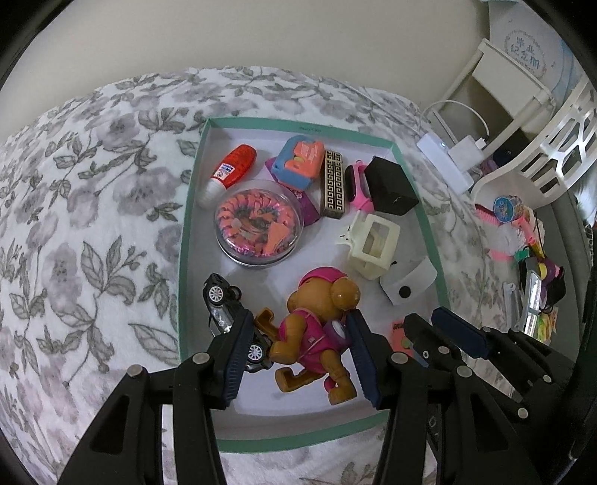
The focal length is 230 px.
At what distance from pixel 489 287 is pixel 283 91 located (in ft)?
1.417

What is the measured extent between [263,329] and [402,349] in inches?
5.23

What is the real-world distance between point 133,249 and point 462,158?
17.39 inches

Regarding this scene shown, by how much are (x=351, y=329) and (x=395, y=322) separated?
11.3 centimetres

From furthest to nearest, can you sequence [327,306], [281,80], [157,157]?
[281,80]
[157,157]
[327,306]

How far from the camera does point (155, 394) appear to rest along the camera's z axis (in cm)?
6.1

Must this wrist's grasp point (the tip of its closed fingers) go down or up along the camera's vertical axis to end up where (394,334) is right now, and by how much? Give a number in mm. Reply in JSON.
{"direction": "down", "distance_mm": 35}

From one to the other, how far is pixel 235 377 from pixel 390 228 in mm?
173

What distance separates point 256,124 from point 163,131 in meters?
0.116

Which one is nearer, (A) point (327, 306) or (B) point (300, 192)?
(A) point (327, 306)

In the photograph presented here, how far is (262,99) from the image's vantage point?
264 millimetres

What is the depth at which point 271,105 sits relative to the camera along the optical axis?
0.860ft

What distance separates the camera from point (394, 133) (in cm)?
31.2

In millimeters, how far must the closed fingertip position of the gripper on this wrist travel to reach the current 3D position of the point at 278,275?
59

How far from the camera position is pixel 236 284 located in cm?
17.4

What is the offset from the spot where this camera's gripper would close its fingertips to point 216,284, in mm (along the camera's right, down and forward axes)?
(-52, -17, 10)

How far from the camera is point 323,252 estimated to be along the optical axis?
0.658 ft

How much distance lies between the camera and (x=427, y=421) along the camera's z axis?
1.77 inches

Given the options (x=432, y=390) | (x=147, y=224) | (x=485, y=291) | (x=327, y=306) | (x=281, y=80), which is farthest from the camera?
(x=281, y=80)

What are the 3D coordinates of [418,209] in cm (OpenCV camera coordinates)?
(13.3, -5.2, 22.5)

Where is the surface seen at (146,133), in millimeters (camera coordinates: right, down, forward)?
(-185, -151, 205)

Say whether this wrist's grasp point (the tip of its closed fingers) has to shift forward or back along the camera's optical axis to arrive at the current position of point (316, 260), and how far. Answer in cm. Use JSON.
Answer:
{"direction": "forward", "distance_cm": 6.6}

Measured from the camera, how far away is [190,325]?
0.151 metres

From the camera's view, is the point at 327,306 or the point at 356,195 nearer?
the point at 327,306

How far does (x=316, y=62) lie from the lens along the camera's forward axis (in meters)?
0.324

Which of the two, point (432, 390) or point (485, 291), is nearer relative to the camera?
point (432, 390)

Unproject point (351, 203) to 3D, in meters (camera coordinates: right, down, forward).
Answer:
(0.054, -0.053, 0.220)
